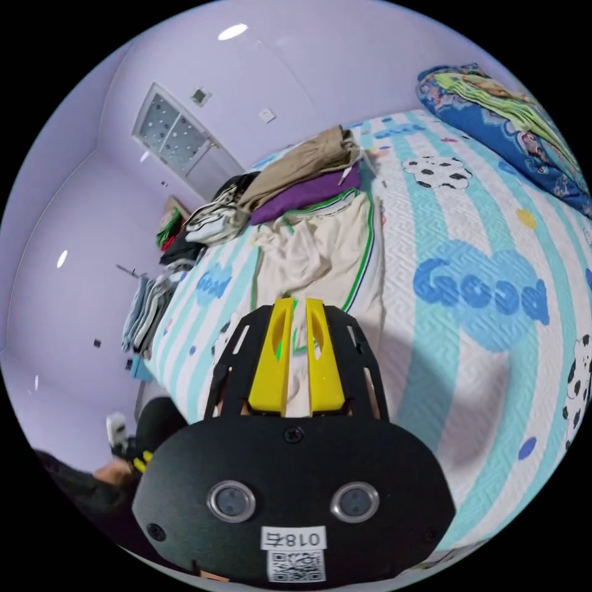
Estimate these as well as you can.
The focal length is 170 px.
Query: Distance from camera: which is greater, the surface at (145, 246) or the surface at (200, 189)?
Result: surface at (145, 246)
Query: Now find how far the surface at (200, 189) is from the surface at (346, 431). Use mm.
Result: 2223
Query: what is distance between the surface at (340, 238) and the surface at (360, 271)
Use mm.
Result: 103
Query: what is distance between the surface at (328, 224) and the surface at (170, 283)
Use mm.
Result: 804
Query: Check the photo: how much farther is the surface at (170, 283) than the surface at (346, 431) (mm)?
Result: 698
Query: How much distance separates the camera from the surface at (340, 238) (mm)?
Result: 329
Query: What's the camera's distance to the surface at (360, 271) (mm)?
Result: 262
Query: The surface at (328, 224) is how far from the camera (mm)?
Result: 368
